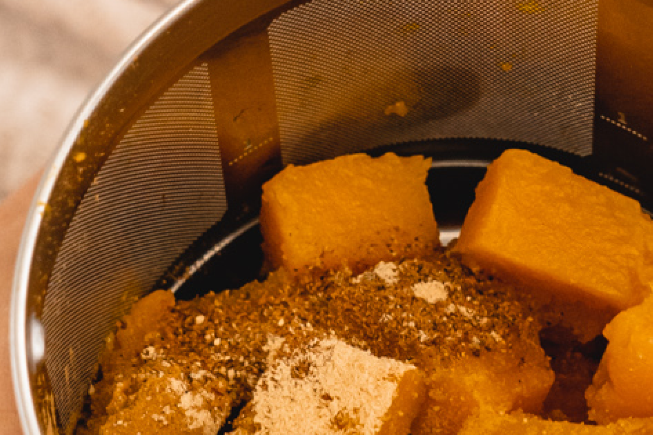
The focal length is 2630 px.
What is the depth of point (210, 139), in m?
0.351
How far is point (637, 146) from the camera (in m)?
0.365
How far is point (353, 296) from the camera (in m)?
0.344
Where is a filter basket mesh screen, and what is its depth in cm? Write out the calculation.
Location: (132, 232)
Endpoints: (55, 409), (206, 73)
Span in the image = sqrt((206 - 55)^2 + (409 - 73)^2) = 368 px
Physical span ≈ 4.8 cm
Depth = focal length * physical span / span in the image = 2630 * 4.8 / 368 = 34.3 cm
